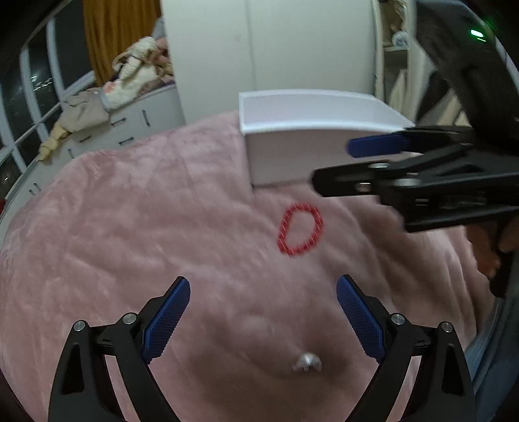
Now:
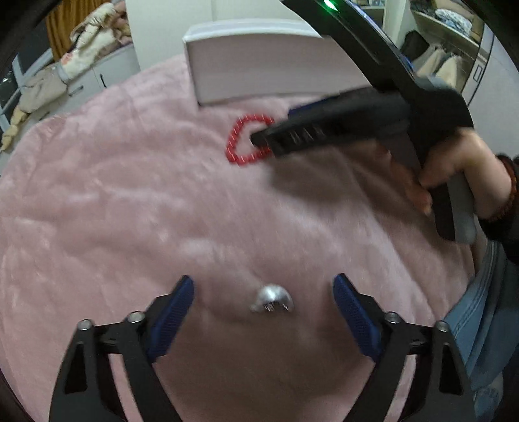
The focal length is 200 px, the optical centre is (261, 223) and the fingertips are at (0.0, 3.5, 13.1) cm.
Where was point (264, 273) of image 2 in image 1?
[304, 344]
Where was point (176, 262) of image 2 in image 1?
[239, 333]
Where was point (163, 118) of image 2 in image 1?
[219, 195]
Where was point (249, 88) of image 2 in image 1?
[299, 174]
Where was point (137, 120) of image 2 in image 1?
[193, 192]
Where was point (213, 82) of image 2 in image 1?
[267, 166]
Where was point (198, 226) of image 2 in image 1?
[256, 306]
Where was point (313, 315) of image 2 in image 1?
[339, 376]
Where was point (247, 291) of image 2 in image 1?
[290, 356]
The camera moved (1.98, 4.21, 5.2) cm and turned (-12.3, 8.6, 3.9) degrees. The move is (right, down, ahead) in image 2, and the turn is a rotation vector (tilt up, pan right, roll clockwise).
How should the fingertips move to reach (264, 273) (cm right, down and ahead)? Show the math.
Same point in image 1: (304, 344)
Lens distortion: too large to triangulate
Depth ≈ 13.9 cm
Right of the camera = (x - centre x) * depth / focal length = (264 - 261) * 13.9 / 200 = 0.2 cm
Down from the camera = (y - centre y) * depth / focal length = (273 - 223) * 13.9 / 200 = 3.5 cm
Offset = (right, down, depth) - fingertips = (0.2, 3.5, 13.9) - (0.0, 3.5, 13.1) = (0.2, 0.0, 0.8) cm
Would closing now pinch that exact spot? maybe
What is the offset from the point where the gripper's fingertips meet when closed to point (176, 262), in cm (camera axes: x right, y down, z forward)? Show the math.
Same point in image 1: (239, 333)
Lens distortion: too large to triangulate
Depth ≈ 13.9 cm
Right of the camera ≈ -6.4 cm
Down from the camera ≈ 2.9 cm
Offset = (right, down, depth) - fingertips = (-6.4, 2.9, 13.9) - (0.0, 3.5, 13.1) = (-6.4, -0.6, 0.8) cm
Would closing now pinch that exact spot? no
